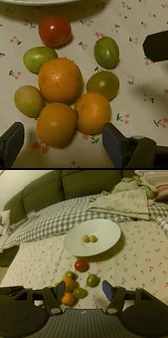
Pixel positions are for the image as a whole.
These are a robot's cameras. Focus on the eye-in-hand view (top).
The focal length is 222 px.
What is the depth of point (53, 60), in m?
0.196
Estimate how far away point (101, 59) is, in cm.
23.0
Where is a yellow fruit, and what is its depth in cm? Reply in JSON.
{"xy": [29, 101], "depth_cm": 18.4}
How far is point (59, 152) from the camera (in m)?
0.178
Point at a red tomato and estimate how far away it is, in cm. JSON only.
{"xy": [54, 30], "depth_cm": 23.5}
